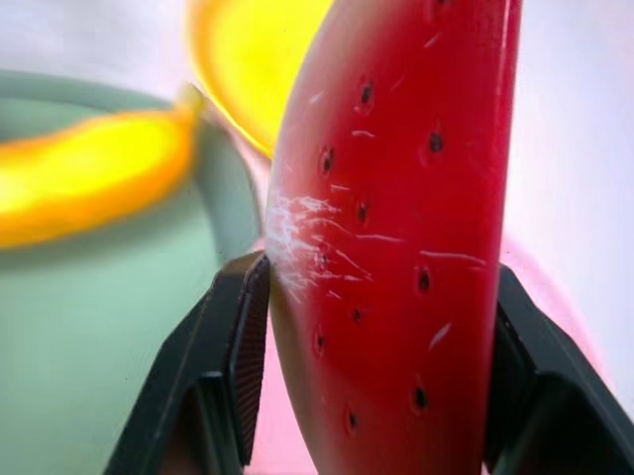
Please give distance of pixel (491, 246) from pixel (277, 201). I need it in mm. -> I get 53 mm.
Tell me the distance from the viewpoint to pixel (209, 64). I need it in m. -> Estimated at 0.225 m.
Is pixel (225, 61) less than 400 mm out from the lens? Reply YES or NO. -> YES
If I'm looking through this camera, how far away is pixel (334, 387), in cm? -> It's roughly 7.9 cm from the lens.
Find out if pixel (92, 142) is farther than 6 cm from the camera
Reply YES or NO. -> YES
